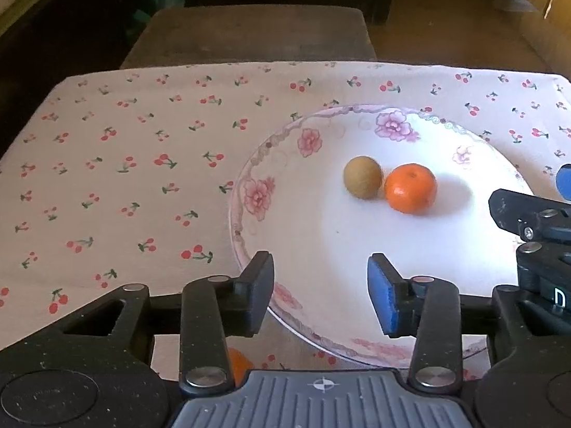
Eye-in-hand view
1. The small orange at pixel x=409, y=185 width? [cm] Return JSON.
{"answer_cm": 3}
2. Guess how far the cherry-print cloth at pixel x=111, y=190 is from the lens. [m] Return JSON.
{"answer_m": 0.25}
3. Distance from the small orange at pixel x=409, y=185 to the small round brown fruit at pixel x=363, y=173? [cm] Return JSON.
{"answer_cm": 3}
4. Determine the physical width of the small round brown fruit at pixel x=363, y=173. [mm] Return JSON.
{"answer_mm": 25}
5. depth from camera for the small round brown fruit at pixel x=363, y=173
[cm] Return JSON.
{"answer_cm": 24}
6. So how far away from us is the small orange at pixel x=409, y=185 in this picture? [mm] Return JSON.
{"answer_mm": 231}
